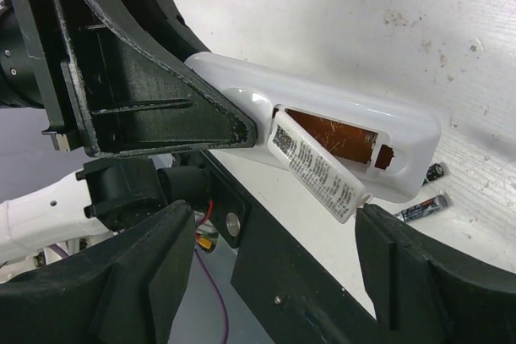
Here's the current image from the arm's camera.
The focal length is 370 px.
Turn the picture a quarter turn clockwise: would the barcode label near <330, 182> be below or above the dark battery near <432, 205>?
above
Judging by the camera image, is 'the gripper is not to the left of the dark battery near <432, 205>' false or true?
false
